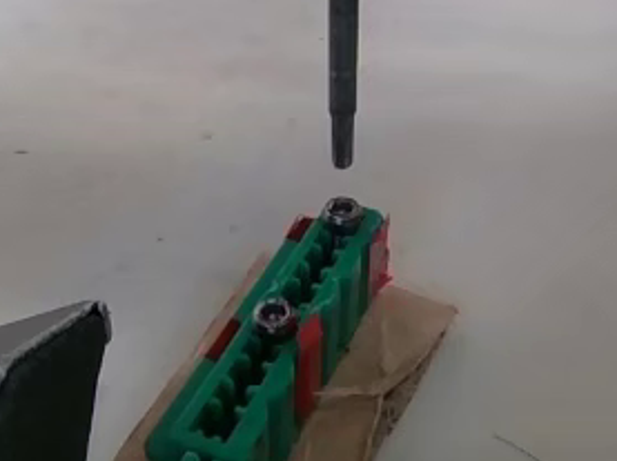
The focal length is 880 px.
Measured from the camera, the brown scrap seen at column 350, row 430 is 108mm away.
The distance between the lens and pixel column 90, row 110 is 175mm.
In this image, the depth of pixel column 141, row 381 is roughly 120mm.
